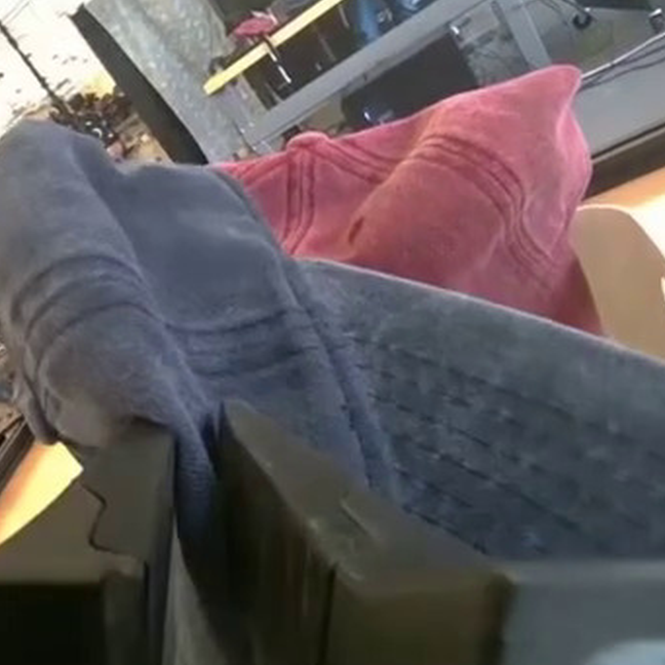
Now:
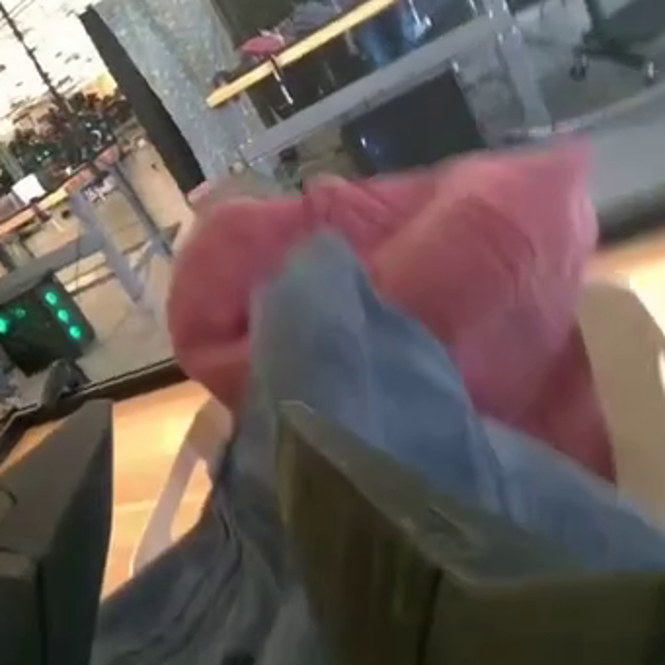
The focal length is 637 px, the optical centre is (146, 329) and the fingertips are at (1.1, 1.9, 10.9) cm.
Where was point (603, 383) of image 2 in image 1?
[607, 317]
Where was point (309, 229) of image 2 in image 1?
[289, 186]
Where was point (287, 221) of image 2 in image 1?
[267, 180]
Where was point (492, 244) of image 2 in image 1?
[475, 179]
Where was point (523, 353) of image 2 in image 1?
[519, 294]
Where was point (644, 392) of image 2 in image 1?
[649, 323]
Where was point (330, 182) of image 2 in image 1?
[312, 140]
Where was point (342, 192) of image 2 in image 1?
[321, 146]
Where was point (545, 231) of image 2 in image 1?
[528, 158]
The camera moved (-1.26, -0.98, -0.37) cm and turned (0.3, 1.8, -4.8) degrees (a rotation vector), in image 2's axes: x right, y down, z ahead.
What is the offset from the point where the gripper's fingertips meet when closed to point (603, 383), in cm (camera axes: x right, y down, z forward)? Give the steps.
In image 1: (607, 317)
Lens distortion: small
With the camera's turn undone = (607, 317) rotated by (-0.3, -1.8, 4.8) degrees = (576, 358)
Shift in x = 576 - 603 = -27 px
Pixels from centre = 576 - 146 = 430 px
Depth = (focal length * move right - pixels from centre * move ahead) / shift = (637 * (-1.26) - 430 * (-0.37)) / (-27) = (-802.62 - (-159.1)) / (-27) = -643.52 / (-27) = 23.8 cm
Right of the camera ~ 17.3 cm
Down from the camera ~ 2.1 cm
Offset = (right, down, depth) - fingertips = (17.3, 2.1, 23.8) - (1.1, 1.9, 10.9) = (16.2, 0.2, 12.9) cm
If I closed now, would that point be between the fingertips? no
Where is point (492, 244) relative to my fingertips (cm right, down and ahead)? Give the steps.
In image 1: (475, 179)
Lens distortion: small
With the camera's turn undone = (475, 179) rotated by (-0.3, -1.8, 4.8) degrees = (461, 212)
Shift in y = 212 - 244 = -32 px
Pixels from centre = 212 - 329 = -117 px
Depth = (focal length * move down - pixels from centre * move ahead) / shift = (637 * (-0.98) - (-117) * (-0.37)) / (-32) = (-624.26 - 43.29) / (-32) = -667.55 / (-32) = 20.9 cm
Right of the camera = (x - centre x) * depth / focal length = (492 - 146) * 20.9 / 637 = 11.4 cm
Down from the camera = (y - centre y) * depth / focal length = (244 - 329) * 20.9 / 637 = -2.8 cm
Offset = (right, down, depth) - fingertips = (11.4, -2.8, 20.9) - (1.1, 1.9, 10.9) = (10.3, -4.7, 10.0) cm
If I closed now, would that point be between the fingertips? no
